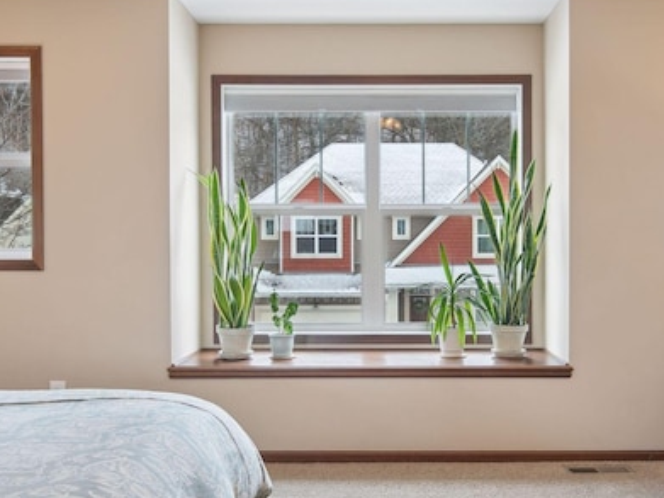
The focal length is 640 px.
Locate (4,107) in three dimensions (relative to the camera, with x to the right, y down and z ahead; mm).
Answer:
(-1714, -738, 3505)

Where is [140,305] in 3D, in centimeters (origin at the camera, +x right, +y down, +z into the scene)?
(-94, 28, 321)

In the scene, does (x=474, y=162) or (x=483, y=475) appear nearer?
(x=483, y=475)

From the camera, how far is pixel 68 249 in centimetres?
323

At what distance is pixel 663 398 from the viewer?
3085mm

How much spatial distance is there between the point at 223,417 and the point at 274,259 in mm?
1905

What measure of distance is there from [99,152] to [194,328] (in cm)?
105

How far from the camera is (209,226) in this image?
3.58 meters

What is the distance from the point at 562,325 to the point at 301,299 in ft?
4.89

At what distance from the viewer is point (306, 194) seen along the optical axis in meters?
3.80

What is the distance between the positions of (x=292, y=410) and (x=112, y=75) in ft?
6.13

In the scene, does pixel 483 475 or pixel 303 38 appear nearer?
pixel 483 475

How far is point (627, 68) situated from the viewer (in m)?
3.10

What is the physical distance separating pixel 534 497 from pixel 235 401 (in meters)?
1.49

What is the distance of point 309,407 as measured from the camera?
3.22 m

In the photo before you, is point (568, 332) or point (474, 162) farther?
point (474, 162)

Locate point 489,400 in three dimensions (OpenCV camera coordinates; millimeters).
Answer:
(793, 758, 3148)

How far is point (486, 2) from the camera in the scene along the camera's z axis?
10.8 feet

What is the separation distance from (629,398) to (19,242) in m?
3.24

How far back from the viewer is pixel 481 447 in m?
3.15

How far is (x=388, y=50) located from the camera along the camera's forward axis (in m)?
3.63
